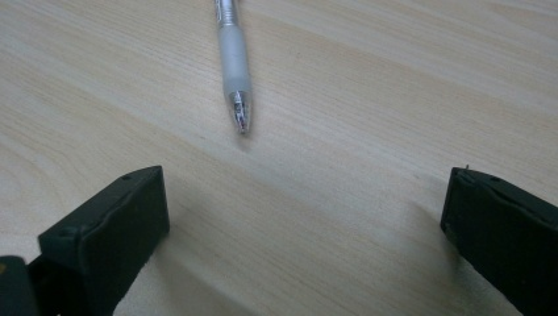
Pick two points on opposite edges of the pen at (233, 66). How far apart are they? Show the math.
Physical size ≈ 1.1 cm
Edges: (222, 68), (248, 65)
Apparent size = sqrt((248 - 222)^2 + (68 - 65)^2) = 26 px
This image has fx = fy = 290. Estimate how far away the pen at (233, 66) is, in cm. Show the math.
Distance = focal length * physical size / apparent size = 290 * 1.1 / 26 = 12.3 cm
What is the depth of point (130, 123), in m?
0.12
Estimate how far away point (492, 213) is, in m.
0.07
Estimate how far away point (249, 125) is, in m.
0.12
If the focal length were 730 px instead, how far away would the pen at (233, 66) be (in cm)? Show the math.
Distance = focal length * physical size / apparent size = 730 * 1.1 / 26 = 30.9 cm
